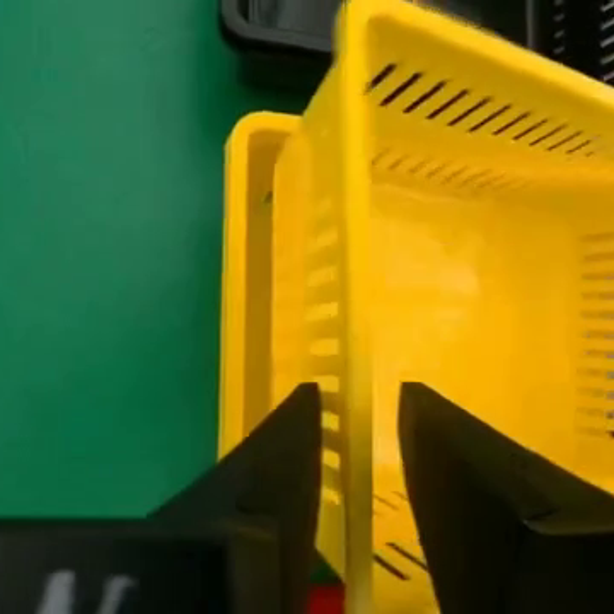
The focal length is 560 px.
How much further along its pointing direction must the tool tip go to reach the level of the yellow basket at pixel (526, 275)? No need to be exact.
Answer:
about 9 centimeters
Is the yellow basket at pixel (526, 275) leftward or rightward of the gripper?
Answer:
right
